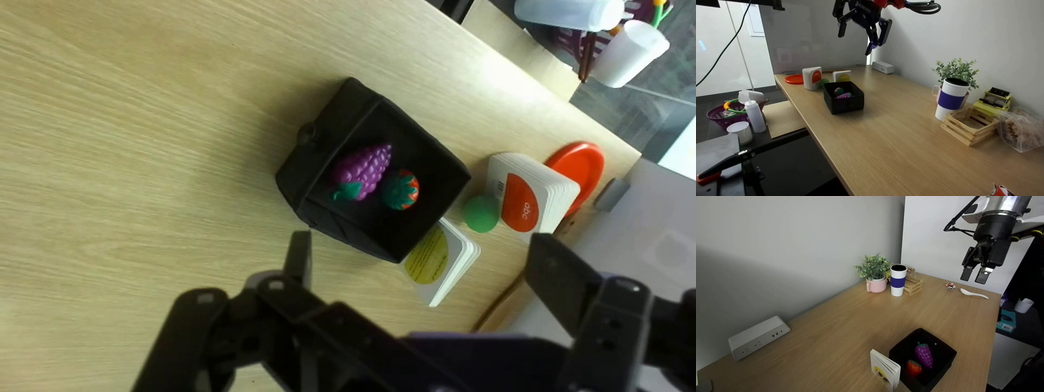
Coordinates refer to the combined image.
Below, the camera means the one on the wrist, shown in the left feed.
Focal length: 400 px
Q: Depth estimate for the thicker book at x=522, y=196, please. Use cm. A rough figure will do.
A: 50 centimeters
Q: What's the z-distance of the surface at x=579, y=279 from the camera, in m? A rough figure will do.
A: 0.13 meters
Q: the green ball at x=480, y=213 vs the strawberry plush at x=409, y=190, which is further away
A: The green ball
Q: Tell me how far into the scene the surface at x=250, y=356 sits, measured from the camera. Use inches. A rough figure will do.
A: 5 inches
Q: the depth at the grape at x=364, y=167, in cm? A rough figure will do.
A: 41 centimeters
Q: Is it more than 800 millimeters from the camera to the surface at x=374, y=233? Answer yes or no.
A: No
